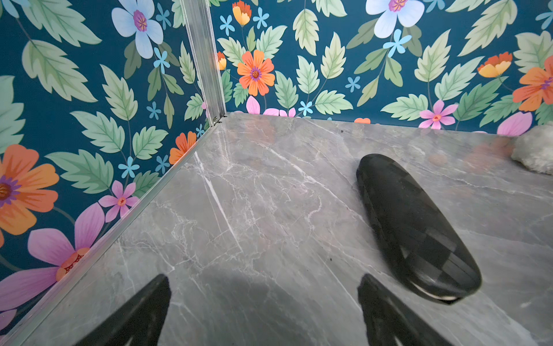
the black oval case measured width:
63 millimetres
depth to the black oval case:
171 millimetres
